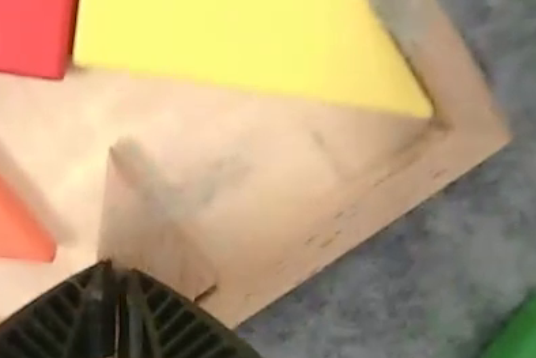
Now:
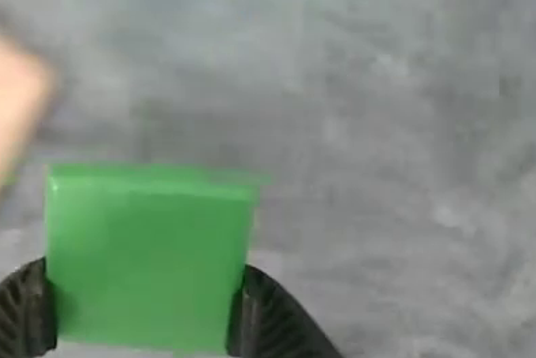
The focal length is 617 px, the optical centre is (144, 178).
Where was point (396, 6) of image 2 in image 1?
out of view
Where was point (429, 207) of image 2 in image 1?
out of view
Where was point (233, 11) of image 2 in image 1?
out of view
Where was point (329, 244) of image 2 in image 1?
out of view
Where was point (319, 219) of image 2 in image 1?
out of view
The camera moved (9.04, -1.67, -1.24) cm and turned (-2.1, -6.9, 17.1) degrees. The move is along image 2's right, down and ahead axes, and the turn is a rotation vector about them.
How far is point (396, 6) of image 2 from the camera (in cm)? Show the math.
In image 1: out of view, so can't triangulate
Estimated depth ≈ 12.9 cm
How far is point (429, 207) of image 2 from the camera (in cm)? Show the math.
In image 1: out of view, so can't triangulate
Estimated depth ≈ 14.5 cm
